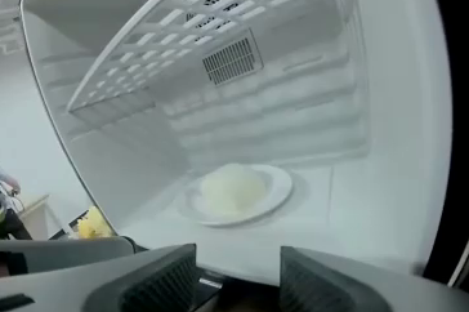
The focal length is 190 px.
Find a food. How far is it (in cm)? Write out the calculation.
Location: (233, 190)
Endpoints: (204, 204), (261, 176)
Apparent size = sqrt((261 - 204)^2 + (204 - 176)^2) = 64 px
Actual size ≈ 8.1 cm
Depth = focal length * actual size / apparent size = 190 * 8.1 / 64 = 24.0 cm
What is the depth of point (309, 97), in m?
0.263
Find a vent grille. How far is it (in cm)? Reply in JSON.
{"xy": [239, 58], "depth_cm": 28.4}
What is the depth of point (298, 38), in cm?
23.3
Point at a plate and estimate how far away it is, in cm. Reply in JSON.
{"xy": [193, 208], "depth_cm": 25.8}
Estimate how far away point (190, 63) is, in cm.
32.3
